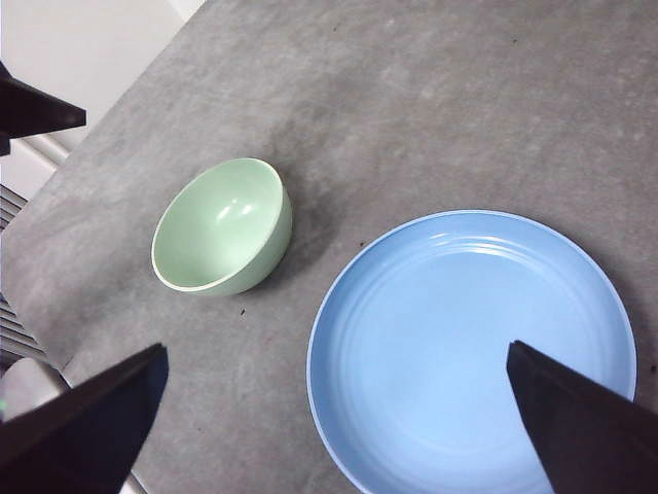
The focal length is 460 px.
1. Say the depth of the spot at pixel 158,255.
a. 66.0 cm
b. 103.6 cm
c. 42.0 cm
c.
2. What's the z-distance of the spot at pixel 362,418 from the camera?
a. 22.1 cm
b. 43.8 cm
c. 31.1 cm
c.
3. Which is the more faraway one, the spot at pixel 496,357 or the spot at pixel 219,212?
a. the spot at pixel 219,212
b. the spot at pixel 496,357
a.
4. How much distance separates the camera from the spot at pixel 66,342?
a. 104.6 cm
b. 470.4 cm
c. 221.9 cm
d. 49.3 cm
d.
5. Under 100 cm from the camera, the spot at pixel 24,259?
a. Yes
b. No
a.
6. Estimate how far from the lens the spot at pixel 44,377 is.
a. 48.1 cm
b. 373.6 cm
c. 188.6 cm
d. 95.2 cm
a.
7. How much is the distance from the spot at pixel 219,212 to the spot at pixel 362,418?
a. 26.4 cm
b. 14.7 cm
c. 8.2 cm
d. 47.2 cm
a.
